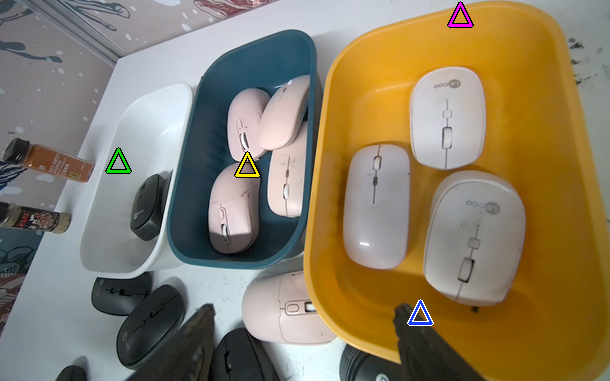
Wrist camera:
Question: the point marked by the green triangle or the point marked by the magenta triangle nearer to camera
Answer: the point marked by the magenta triangle

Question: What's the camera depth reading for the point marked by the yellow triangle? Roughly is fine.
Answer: 0.28 m

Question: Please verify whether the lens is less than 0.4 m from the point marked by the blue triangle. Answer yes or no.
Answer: yes

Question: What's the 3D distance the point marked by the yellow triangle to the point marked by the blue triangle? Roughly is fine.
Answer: 0.23 m

